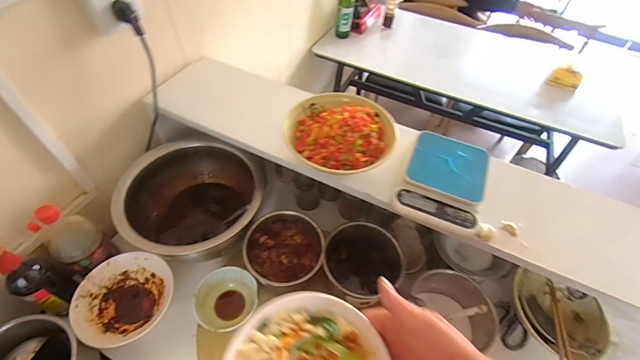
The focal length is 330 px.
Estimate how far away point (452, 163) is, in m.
0.572
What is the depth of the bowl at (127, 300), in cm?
63.6
